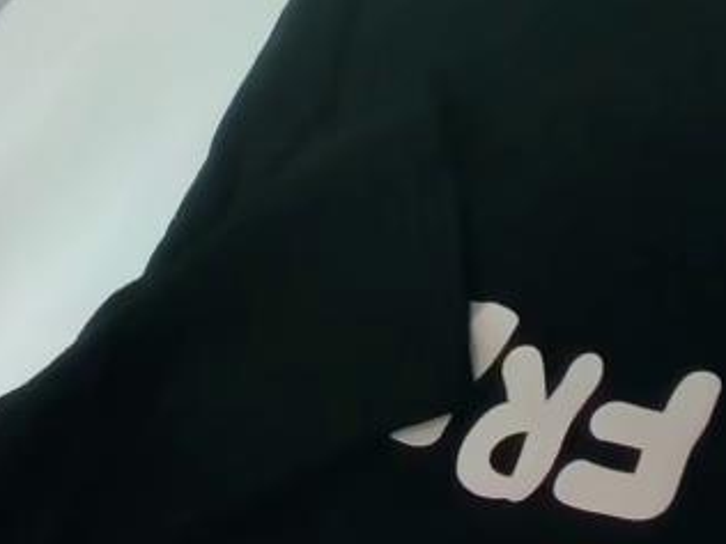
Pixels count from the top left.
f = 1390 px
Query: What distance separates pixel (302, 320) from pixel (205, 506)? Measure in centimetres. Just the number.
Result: 7.1
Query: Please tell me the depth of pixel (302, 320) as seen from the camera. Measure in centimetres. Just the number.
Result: 47.7
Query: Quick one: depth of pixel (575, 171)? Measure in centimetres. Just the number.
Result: 45.3
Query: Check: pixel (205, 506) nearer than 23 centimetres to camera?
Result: No.
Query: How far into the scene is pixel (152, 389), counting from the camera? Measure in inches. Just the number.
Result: 19.5
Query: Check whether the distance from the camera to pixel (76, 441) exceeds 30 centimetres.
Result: Yes.
